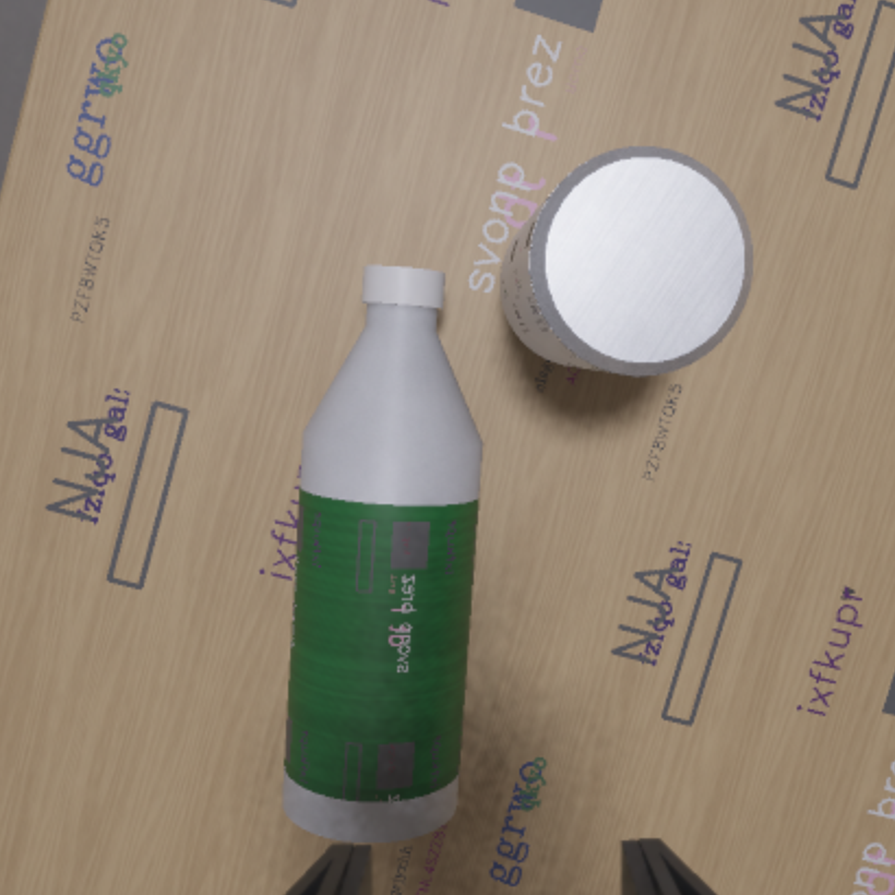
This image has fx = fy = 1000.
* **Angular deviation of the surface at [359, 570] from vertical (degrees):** 76°
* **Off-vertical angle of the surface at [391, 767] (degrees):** 77°
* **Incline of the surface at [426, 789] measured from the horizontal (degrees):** 38°
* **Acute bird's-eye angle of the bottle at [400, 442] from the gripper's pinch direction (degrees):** 85°
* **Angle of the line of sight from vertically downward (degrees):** 6°
